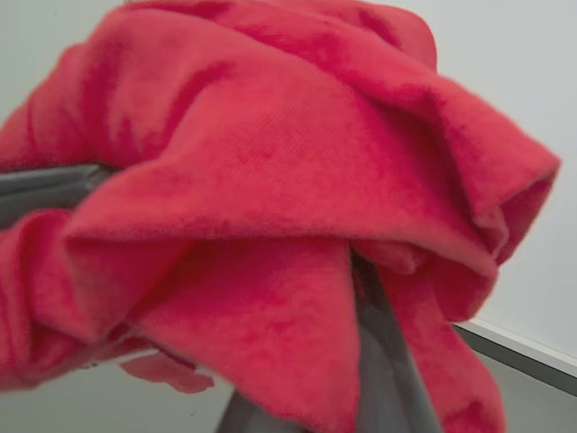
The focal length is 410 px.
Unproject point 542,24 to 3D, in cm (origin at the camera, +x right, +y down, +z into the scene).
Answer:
(29.3, -22.4, 43.8)

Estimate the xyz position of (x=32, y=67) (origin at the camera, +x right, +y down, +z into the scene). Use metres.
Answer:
(-0.382, -0.222, 0.650)

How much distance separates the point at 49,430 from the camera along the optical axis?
683 mm

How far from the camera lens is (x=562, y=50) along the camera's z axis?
0.434 meters

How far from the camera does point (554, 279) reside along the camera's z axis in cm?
55.2

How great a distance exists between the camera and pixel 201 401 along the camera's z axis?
26.74 inches

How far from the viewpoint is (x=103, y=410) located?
2.313 ft

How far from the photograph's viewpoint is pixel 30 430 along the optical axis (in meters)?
0.685

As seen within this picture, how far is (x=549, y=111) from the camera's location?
0.470m

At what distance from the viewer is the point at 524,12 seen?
44.7 cm

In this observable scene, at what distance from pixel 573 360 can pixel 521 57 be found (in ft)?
1.496

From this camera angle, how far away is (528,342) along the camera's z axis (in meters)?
0.614

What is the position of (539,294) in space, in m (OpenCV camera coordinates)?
(0.381, 0.118, 0.578)
